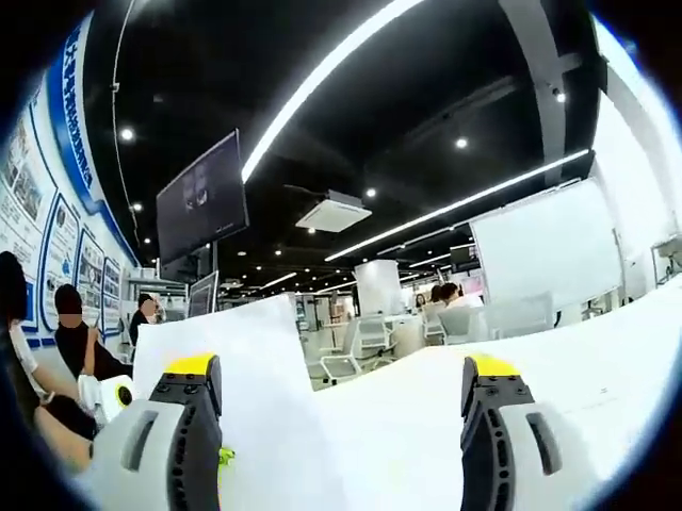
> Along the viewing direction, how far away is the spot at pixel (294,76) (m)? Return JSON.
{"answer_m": 1.61}
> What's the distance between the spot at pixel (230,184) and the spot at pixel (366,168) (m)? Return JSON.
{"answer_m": 2.80}
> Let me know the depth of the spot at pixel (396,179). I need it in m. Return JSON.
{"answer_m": 3.38}
